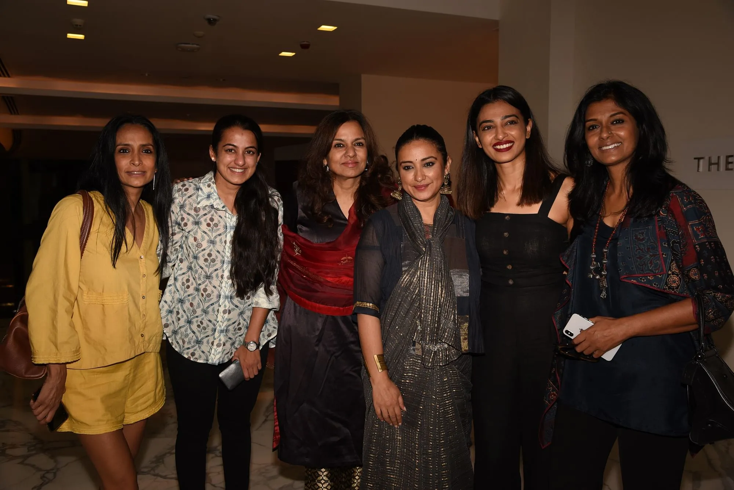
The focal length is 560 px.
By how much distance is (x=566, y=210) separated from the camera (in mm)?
1955

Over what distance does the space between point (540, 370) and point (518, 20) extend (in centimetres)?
403

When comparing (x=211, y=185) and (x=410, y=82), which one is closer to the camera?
(x=211, y=185)

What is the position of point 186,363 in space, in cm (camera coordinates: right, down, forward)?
(-68, 45, 211)

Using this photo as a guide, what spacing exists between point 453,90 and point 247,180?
671cm

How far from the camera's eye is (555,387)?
1.84 m

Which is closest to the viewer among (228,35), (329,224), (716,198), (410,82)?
(329,224)

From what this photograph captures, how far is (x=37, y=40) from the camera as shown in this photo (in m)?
5.98

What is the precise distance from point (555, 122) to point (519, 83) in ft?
2.17

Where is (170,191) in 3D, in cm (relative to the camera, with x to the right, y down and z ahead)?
(-76, -21, 216)

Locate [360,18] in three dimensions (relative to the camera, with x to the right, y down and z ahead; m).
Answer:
(-0.06, -2.18, 5.36)

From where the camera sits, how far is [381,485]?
1.94 metres

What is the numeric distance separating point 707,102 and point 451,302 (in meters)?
2.60

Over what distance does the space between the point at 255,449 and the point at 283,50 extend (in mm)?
4776

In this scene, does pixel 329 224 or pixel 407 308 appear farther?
pixel 329 224

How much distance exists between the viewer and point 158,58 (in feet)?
22.4

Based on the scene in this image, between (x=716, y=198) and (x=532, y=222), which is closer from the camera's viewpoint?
(x=532, y=222)

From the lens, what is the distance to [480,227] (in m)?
2.05

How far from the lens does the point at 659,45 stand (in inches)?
148

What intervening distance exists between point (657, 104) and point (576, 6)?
124 centimetres

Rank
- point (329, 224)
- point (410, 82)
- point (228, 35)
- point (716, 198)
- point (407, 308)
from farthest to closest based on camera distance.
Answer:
point (410, 82) > point (228, 35) > point (716, 198) > point (329, 224) > point (407, 308)

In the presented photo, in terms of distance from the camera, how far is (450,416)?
1.91m

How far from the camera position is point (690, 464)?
308 centimetres
